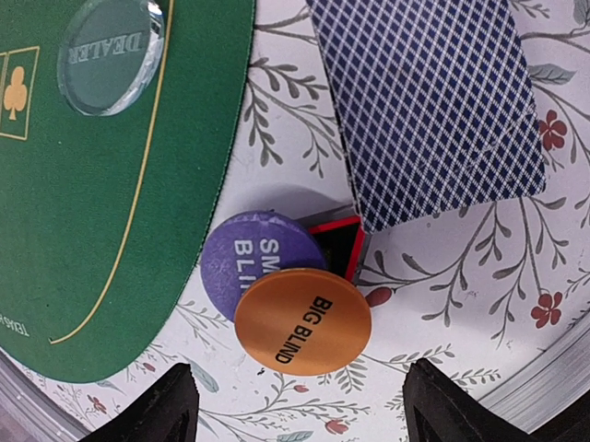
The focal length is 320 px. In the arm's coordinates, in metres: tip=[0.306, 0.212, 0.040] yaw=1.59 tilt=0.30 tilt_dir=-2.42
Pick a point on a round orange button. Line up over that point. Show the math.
Round orange button: pixel (301, 318)
Spot straight below the gripper: (308, 354)
Gap right in the image ≈ -0.002 m
Gap up in the image ≈ 0.017 m
Image right, in the arm's axes = (cos(yaw), sin(yaw)) = (cos(1.59), sin(1.59)) = (-0.019, 1.000)
Image up, in the arm's axes = (-sin(yaw), cos(yaw)) = (-1.000, -0.019)
Move = gap right * image right + gap up * image up = -0.002 * (-0.019, 1.000) + 0.017 * (-1.000, -0.019) = (-0.017, -0.002) m
New position = tip + move = (0.306, 0.212) + (-0.017, -0.002) = (0.289, 0.210) m
Distance to move = sqrt((-0.017)^2 + (-0.002)^2) = 0.017 m
Lined up before the move (within 0.02 m)? 0.017 < 0.02, so yes
